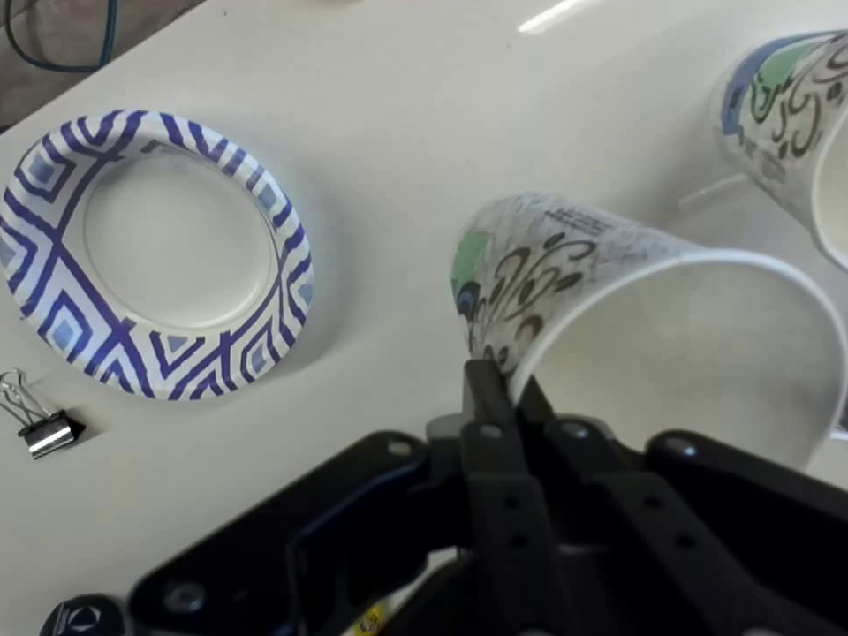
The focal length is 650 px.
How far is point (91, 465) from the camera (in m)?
0.42
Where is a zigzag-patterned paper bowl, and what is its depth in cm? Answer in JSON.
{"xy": [169, 363], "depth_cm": 35.2}
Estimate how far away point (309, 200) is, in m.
0.33
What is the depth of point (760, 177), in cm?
26.0
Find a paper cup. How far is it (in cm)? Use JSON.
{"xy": [671, 334], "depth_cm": 18.9}
